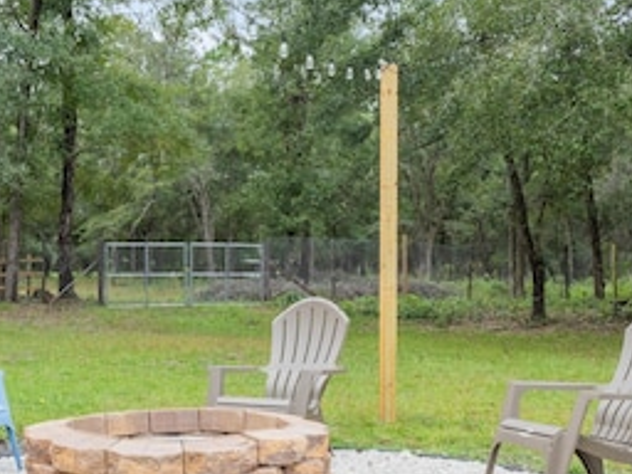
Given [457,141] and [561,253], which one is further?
[561,253]

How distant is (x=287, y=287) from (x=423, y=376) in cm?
1136

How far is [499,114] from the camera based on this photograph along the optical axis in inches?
453

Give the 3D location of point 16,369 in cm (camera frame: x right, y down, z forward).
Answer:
(-295, 130, 944)

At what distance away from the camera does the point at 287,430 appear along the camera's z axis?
4027 mm

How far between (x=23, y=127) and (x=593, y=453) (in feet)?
53.6

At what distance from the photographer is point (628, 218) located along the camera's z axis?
28333 millimetres

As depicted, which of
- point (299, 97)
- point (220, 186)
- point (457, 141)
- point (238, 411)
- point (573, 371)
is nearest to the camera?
point (238, 411)

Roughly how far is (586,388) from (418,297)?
16.1m

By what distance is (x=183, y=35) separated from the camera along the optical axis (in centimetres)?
2047

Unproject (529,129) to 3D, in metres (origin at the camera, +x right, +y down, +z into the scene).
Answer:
(2.30, -1.15, 11.37)

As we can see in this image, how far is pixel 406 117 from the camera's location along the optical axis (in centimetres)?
1535

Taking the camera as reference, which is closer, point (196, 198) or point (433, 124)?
point (433, 124)

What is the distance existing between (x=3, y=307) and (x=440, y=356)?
9972mm

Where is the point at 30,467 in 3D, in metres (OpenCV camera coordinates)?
(-1.16, 0.94, 3.89)

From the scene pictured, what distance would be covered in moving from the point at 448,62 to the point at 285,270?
8316 millimetres

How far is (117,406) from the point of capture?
7.19m

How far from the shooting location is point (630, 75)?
10303mm

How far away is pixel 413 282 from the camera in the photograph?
22.0 metres

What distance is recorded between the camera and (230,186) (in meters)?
30.0

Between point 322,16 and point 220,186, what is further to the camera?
point 220,186

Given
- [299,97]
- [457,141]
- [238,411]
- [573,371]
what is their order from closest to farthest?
[238,411] < [573,371] < [457,141] < [299,97]

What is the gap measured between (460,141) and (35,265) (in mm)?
12768
